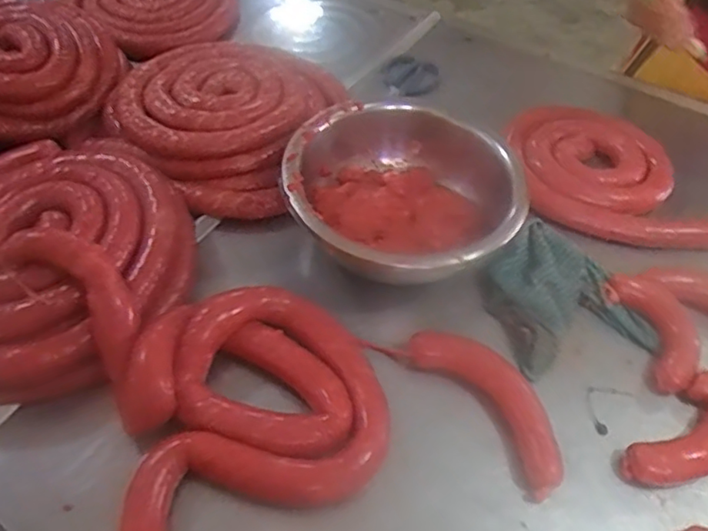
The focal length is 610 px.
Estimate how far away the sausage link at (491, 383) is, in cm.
65.7
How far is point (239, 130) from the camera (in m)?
0.85
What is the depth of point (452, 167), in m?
0.72
